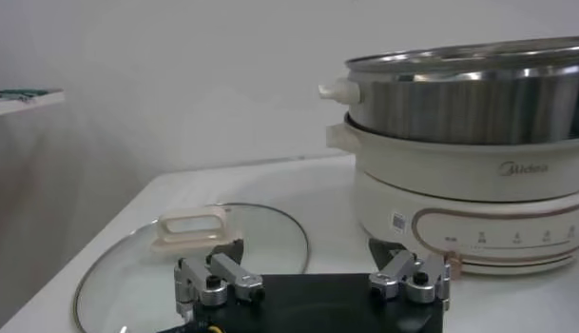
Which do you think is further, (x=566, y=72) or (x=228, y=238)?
(x=228, y=238)

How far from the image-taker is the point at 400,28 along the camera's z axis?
24.72 inches

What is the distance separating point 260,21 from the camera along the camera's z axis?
2.070 ft

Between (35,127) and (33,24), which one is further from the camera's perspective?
(35,127)

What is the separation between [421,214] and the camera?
323 millimetres

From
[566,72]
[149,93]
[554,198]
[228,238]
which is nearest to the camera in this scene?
[566,72]

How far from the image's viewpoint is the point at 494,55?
246 millimetres

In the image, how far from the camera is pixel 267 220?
476mm

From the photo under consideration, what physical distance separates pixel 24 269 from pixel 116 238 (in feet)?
1.975

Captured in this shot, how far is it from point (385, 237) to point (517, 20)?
0.564m

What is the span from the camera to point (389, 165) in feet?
1.116

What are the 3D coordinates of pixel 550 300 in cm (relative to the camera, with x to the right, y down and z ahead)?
(24.6, 12.6, 28.9)

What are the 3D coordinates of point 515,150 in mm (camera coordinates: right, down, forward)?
(190, -13, 259)

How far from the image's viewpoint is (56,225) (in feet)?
2.593

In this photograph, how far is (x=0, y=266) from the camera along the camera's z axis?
32.76 inches

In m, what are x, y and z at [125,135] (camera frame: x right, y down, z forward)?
(-0.377, -0.070, 0.714)

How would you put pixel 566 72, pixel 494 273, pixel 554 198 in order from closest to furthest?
1. pixel 566 72
2. pixel 554 198
3. pixel 494 273

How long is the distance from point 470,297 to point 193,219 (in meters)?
0.324

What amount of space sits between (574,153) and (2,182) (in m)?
1.059

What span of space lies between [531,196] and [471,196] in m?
0.050

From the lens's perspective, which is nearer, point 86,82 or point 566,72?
point 566,72

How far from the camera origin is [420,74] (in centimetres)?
27.9

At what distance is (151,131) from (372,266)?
57.4 centimetres
